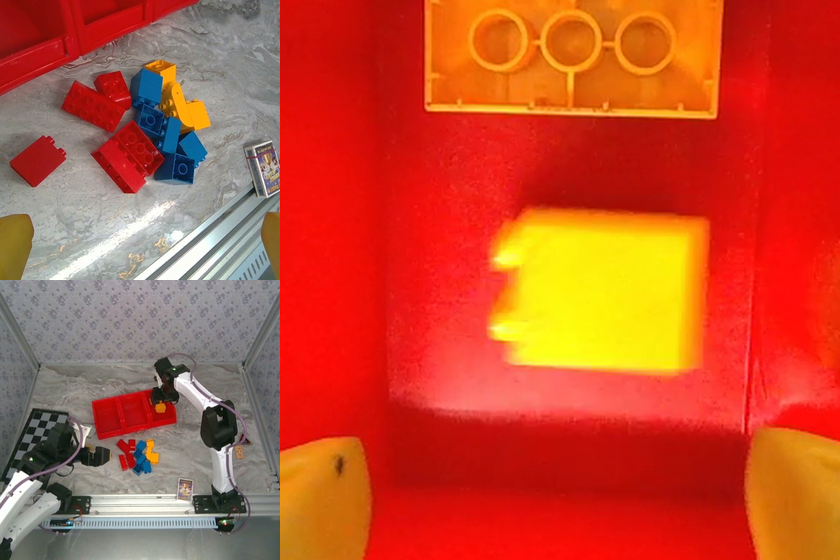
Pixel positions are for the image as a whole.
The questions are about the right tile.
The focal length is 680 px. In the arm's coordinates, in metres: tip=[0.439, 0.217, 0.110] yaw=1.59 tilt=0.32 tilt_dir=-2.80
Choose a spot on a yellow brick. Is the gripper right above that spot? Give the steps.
Yellow brick: pixel (600, 291)
Where the gripper would land: (584, 335)
Offset right in the picture ~ 0.003 m
Offset up in the picture ~ 0.011 m
Picture right, in the arm's axes = (cos(yaw), sin(yaw)) = (cos(1.59), sin(1.59)) = (-0.019, 1.000)
Picture up, in the arm's axes = (-sin(yaw), cos(yaw)) = (-1.000, -0.019)
Move = offset right * picture right + offset up * picture up = 0.003 * (-0.019, 1.000) + 0.011 * (-1.000, -0.019) = (-0.011, 0.003) m
Target = tip + move = (0.439, 0.217) + (-0.011, 0.003) = (0.428, 0.220) m
Distance to move = sqrt((-0.011)**2 + 0.003**2) = 0.011 m
Lined up (within 0.02 m)? 0.011 < 0.02, so yes
